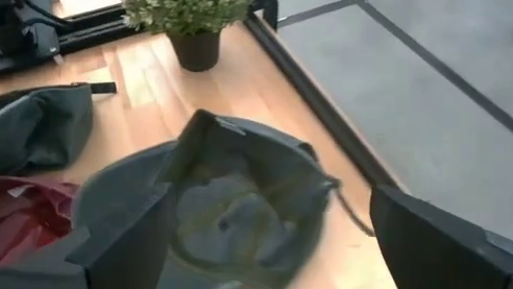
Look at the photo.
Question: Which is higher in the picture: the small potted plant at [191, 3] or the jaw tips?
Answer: The small potted plant at [191, 3].

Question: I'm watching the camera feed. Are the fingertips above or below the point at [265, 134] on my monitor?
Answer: Below.

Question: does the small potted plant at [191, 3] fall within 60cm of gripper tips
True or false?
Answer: True.

